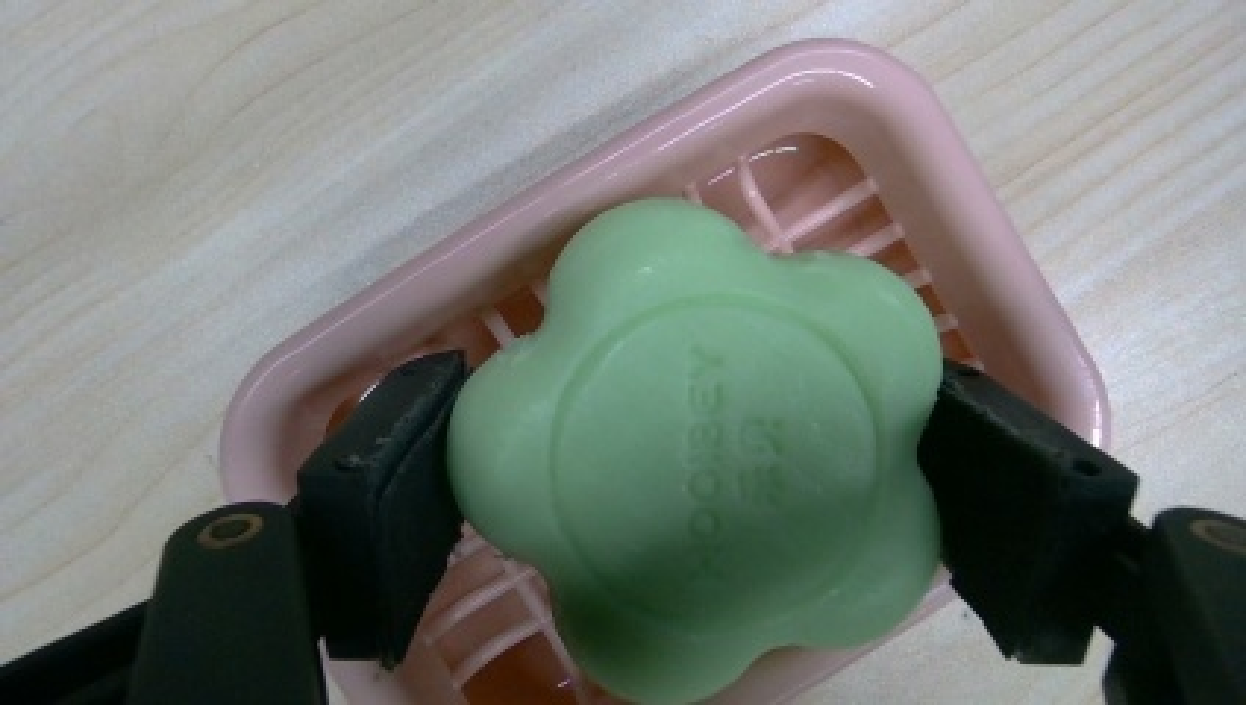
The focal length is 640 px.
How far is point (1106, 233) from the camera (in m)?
0.125
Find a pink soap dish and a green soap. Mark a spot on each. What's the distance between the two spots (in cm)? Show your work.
Pink soap dish: pixel (780, 130), depth ≈ 9.9 cm
Green soap: pixel (686, 433), depth ≈ 7.1 cm
Difference across the image ≈ 4.7 cm
Depth difference = 9.9 - 7.1 = 2.8 cm
Distance = √(difference across the image² + depth difference²) = √(4.7² + 2.8²) = 5.5 cm
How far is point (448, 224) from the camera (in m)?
0.124
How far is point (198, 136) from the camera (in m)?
0.123
